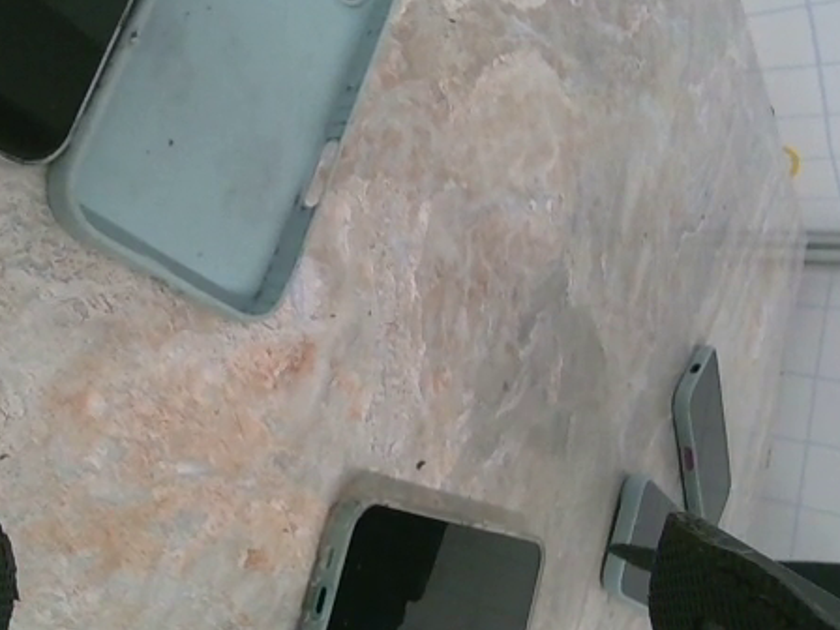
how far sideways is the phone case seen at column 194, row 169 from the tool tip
3.6 centimetres to the left
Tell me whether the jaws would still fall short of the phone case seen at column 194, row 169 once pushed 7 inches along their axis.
No
